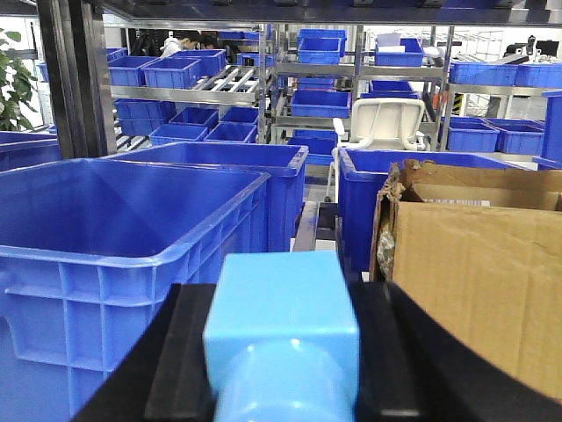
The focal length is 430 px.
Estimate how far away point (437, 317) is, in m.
0.38
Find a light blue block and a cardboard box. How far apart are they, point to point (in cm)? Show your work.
Light blue block: at (282, 334), depth ≈ 8.3 cm
Cardboard box: at (479, 264), depth ≈ 36.9 cm
Offset across the image ≈ 17.0 cm
Depth offset = 36.9 − 8.3 = 28.6 cm
Distance = √(offset across the image² + depth offset²) = √(17.0² + 28.6²) = 33.3 cm
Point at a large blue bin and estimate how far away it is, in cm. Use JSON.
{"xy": [100, 233], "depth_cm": 71.9}
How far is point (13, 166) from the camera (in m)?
0.88
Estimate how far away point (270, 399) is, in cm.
7.3
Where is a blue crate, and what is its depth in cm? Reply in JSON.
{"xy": [287, 192], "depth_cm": 71.8}
